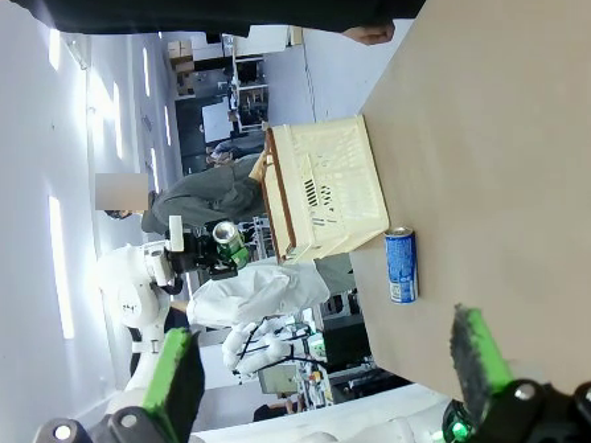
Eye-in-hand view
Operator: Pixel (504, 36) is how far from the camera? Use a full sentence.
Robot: The distance between the lens and pixel (504, 36) is 0.44 m.
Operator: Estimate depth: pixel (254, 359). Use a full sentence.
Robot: The distance between the camera and pixel (254, 359) comes out to 3.29 m.
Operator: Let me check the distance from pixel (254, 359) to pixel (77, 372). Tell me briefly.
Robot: Straight-line distance, pixel (254, 359) to pixel (77, 372): 1.38 m.
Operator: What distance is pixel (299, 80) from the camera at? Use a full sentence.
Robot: The distance between the lens and pixel (299, 80) is 4.21 m.
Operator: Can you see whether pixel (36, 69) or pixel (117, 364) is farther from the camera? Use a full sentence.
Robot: Of pixel (36, 69) and pixel (117, 364), the more distant from the viewpoint is pixel (117, 364).
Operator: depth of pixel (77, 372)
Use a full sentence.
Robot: The depth at pixel (77, 372) is 3.23 m.
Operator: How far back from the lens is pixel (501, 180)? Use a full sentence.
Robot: The picture puts pixel (501, 180) at a depth of 0.51 m.
